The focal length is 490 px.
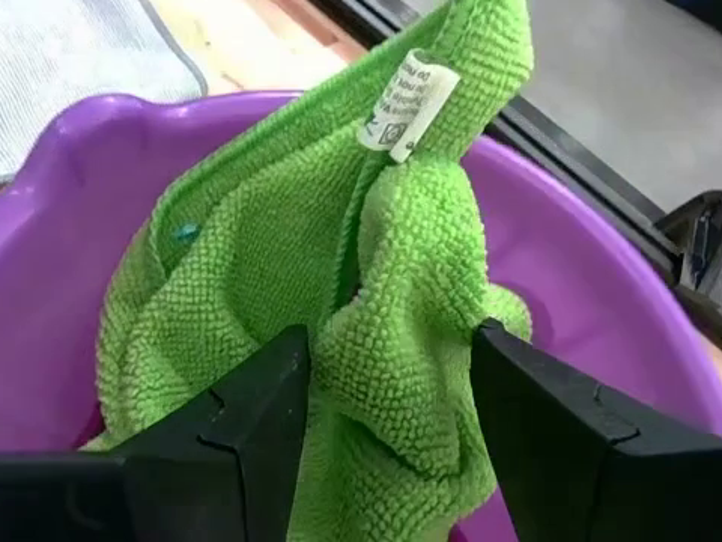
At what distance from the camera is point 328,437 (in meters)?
0.11

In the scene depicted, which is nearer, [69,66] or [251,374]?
[251,374]

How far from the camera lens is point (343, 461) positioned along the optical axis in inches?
4.24

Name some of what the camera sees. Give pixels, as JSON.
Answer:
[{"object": "green cloth", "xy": [321, 301]}]

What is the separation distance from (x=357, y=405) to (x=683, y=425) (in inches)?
2.21

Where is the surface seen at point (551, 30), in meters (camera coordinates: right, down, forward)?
(0.688, -0.868, 1.772)

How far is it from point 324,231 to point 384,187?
0.02 m

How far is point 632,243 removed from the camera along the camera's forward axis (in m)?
0.29

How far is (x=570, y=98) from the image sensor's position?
1624 millimetres

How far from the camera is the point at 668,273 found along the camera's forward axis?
0.28 m

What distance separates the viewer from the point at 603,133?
158.1cm

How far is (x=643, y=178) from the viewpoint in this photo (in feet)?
4.97

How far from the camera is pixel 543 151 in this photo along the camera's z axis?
30.8cm

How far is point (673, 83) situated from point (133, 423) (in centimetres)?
214.3

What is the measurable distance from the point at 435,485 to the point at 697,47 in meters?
2.38

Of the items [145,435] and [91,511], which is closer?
[91,511]

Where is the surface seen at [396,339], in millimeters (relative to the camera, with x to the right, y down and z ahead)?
(7, 14, 98)

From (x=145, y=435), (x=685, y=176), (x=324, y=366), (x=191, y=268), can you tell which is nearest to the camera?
(x=145, y=435)
